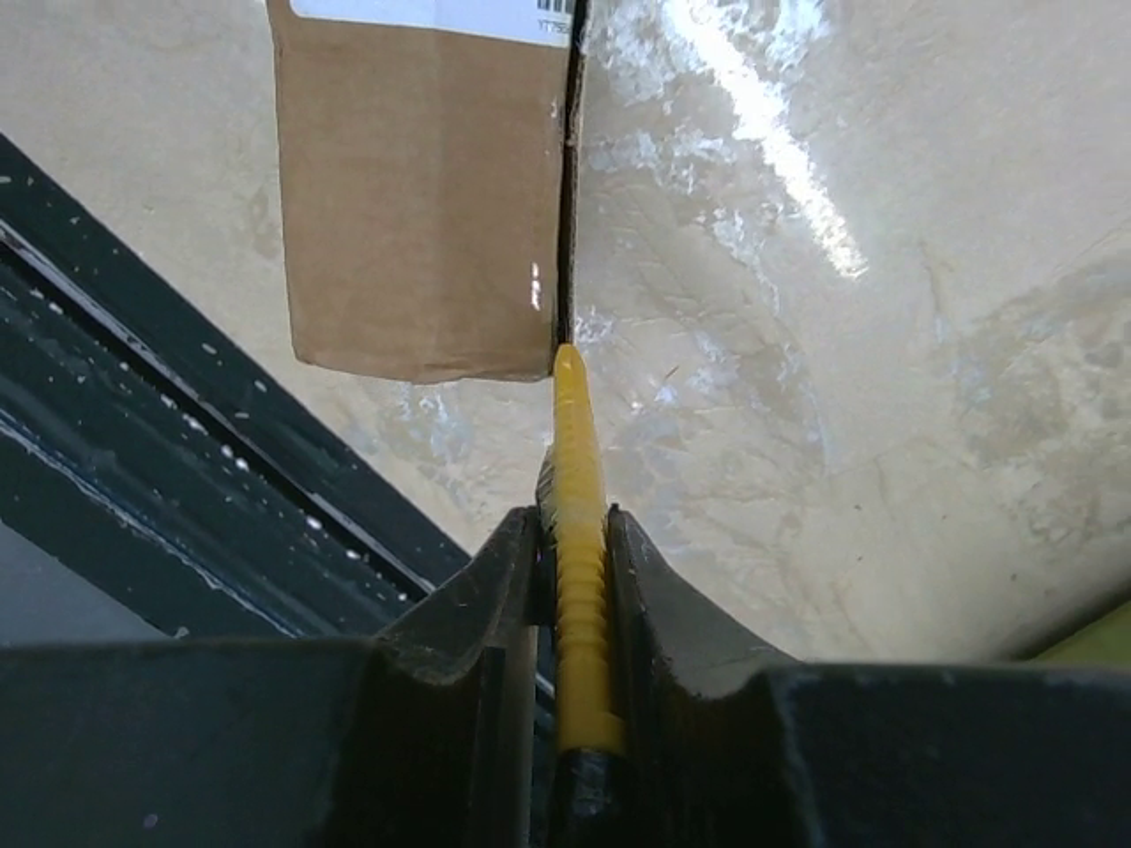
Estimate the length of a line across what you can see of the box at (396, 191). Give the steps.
Physical span ≈ 6.9 cm
Edges: (281, 191), (571, 191)
Apparent span = 571 − 281 = 290 px
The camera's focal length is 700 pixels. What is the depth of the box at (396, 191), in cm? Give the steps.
Depth = focal length × physical span ÷ apparent span = 700 × 6.9 ÷ 290 = 16.7 cm
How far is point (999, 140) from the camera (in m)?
0.243
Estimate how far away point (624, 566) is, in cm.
10.6
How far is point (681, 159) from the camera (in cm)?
24.8
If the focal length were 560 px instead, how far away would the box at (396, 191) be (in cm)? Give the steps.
Depth = focal length × physical span ÷ apparent span = 560 × 6.9 ÷ 290 = 13.3 cm
